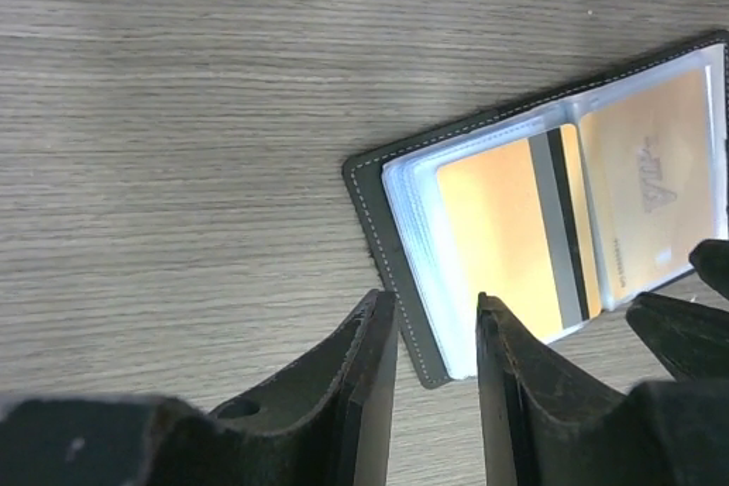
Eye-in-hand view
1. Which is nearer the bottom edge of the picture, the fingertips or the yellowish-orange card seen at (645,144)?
the fingertips
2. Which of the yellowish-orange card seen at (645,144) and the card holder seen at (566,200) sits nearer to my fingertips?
card holder
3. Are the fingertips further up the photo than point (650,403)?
yes
